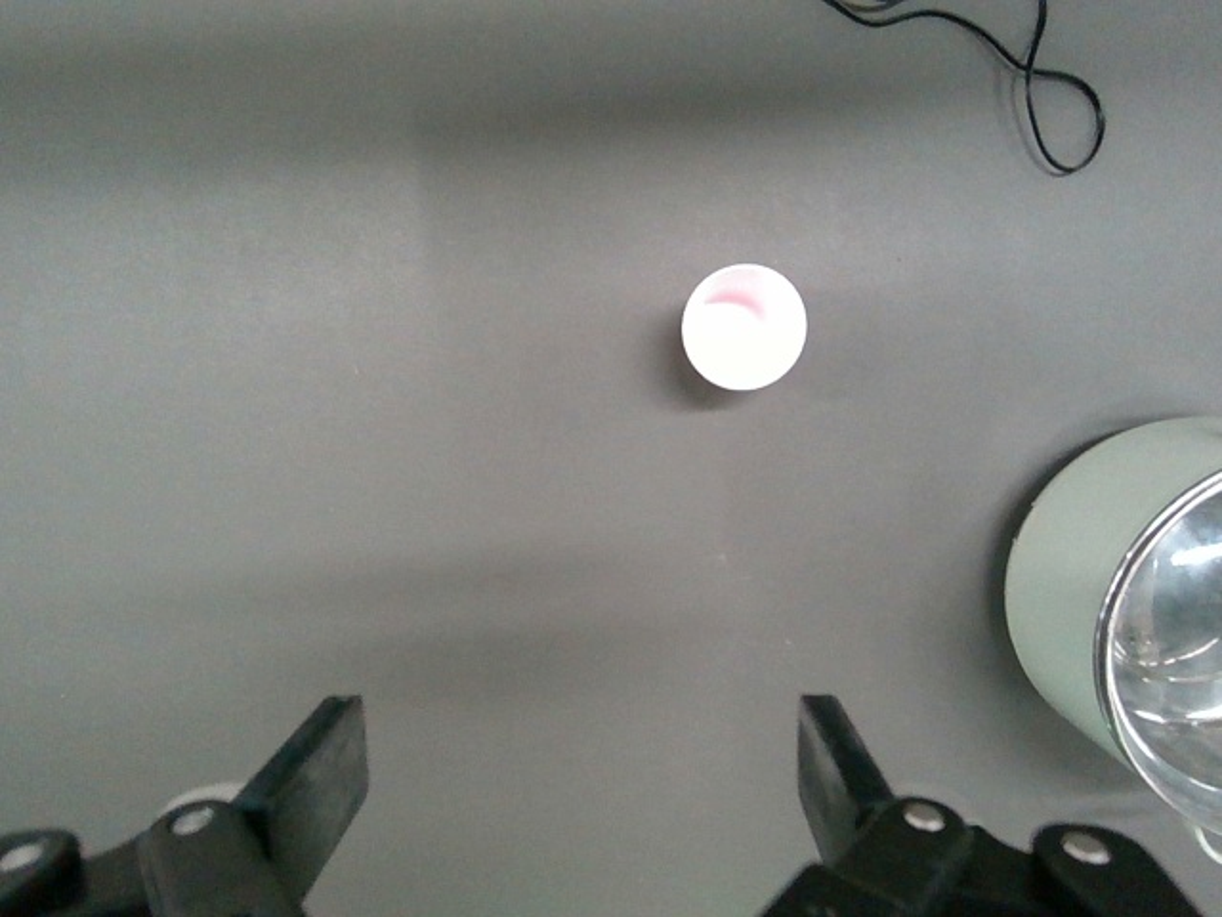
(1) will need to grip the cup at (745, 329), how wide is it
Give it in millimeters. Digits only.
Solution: 82
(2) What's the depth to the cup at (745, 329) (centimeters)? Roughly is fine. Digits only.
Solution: 52
